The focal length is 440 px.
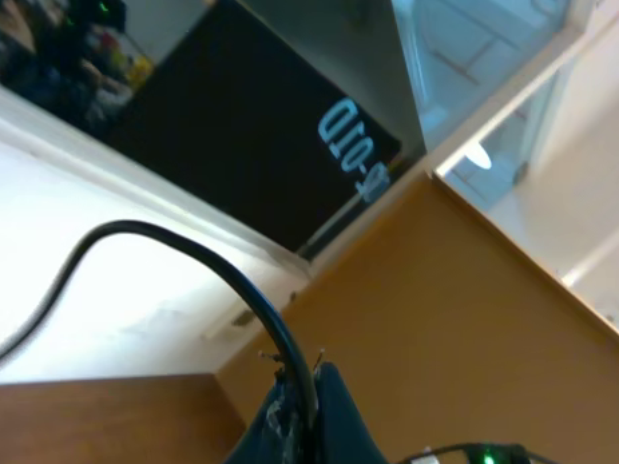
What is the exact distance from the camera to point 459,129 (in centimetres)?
109.8

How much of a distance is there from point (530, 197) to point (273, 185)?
5.427 feet

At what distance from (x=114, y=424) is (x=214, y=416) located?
1.002 feet

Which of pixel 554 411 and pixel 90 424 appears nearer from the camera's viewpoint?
pixel 90 424

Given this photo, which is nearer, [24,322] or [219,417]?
[24,322]

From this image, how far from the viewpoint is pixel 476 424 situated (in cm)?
90.0

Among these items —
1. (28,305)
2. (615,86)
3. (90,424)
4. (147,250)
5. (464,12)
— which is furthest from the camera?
(615,86)

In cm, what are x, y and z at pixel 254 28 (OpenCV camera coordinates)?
(-6.9, -25.6, 54.6)

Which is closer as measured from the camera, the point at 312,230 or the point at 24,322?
the point at 24,322

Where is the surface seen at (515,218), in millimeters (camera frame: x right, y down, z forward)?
(978, -64, 2036)

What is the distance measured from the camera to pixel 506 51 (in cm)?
99.0

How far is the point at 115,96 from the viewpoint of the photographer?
49.3 cm

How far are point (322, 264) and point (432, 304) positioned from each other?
0.302 m

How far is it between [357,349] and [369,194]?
38.5cm

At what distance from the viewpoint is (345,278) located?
3.662 feet

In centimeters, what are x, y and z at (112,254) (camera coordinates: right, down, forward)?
(-27.1, 3.1, 60.3)

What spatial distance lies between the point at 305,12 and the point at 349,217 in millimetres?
617

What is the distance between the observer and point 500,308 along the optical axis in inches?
36.82

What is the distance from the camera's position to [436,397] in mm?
947

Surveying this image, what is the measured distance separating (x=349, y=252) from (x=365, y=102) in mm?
438

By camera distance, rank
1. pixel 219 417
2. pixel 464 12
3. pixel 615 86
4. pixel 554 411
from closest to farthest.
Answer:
pixel 464 12
pixel 554 411
pixel 219 417
pixel 615 86

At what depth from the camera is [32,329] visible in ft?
2.005

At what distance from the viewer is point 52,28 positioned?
1.334 feet
